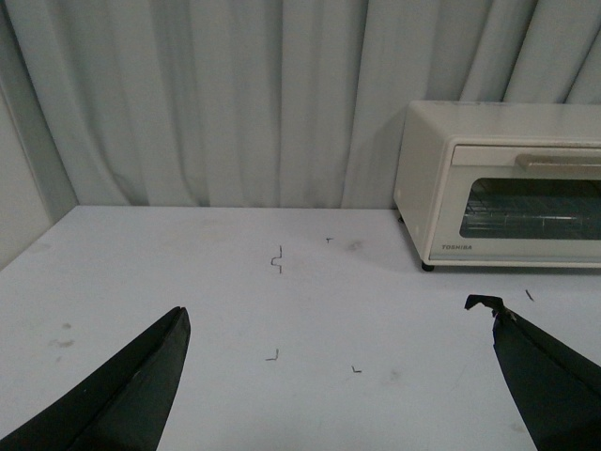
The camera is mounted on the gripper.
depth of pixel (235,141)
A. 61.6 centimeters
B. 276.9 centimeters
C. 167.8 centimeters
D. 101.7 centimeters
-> A. 61.6 centimeters
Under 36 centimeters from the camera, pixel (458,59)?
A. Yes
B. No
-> B. No
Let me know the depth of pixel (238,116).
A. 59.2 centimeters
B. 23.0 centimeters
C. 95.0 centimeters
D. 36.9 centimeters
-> A. 59.2 centimeters
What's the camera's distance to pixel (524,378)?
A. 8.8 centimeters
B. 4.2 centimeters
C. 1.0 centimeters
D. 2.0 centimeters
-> A. 8.8 centimeters
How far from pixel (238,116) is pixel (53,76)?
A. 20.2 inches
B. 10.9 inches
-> B. 10.9 inches
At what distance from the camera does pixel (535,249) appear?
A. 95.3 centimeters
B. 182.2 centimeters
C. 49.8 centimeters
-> C. 49.8 centimeters
